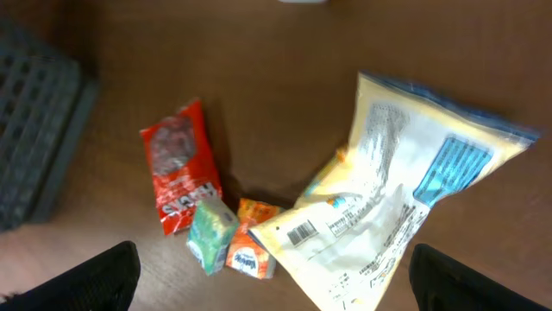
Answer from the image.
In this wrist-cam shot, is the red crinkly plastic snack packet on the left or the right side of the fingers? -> left
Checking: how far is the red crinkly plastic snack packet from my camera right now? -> 37.2 centimeters
